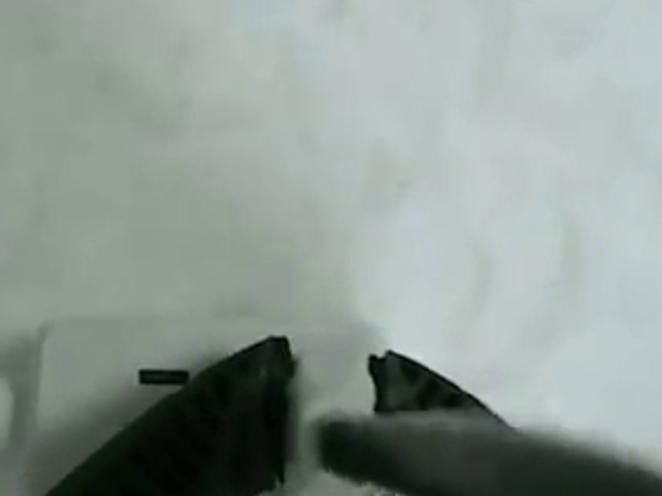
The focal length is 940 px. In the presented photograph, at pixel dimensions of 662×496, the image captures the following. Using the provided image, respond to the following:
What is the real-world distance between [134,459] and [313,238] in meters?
0.048

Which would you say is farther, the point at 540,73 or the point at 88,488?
the point at 540,73

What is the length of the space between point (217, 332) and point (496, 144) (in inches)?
2.04

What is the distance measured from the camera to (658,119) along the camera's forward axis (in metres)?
0.149

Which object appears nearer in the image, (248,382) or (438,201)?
(248,382)

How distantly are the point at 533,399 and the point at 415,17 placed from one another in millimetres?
62

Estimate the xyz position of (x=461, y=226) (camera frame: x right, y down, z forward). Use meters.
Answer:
(0.020, -0.003, 0.146)

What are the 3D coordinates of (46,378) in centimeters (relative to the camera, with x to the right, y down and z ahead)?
(-4.1, 1.9, 13.8)

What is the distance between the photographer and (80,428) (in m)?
0.137

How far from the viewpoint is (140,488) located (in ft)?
0.345

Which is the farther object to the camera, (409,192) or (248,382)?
(409,192)

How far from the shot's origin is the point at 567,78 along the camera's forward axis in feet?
0.487

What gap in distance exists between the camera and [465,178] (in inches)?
5.77

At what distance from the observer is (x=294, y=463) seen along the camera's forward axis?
12.1 centimetres

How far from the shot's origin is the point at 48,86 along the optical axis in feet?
0.474

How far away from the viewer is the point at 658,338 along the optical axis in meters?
0.146

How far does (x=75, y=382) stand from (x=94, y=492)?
0.037 m

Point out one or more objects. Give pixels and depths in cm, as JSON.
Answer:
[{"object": "white connector", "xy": [94, 397], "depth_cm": 13.8}]
